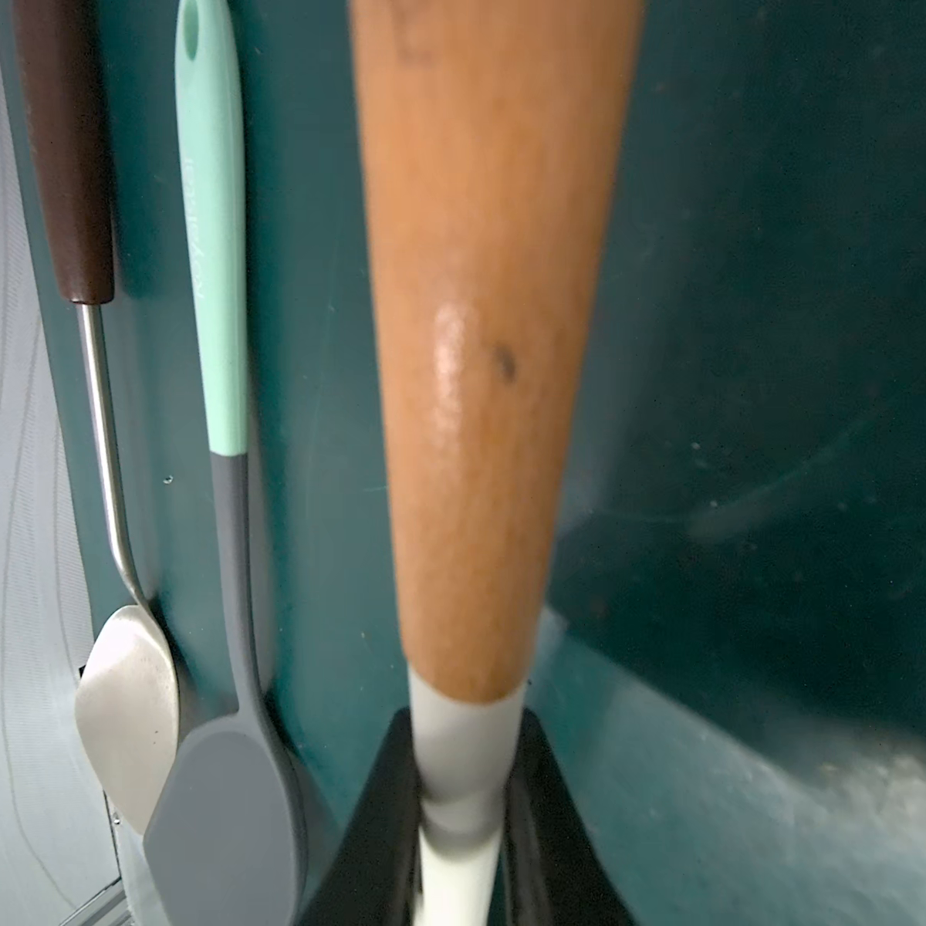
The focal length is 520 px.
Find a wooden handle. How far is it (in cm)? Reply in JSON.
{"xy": [63, 110], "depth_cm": 16.7}
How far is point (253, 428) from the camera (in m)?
0.159
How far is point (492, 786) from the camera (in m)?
0.071
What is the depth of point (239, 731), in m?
0.204
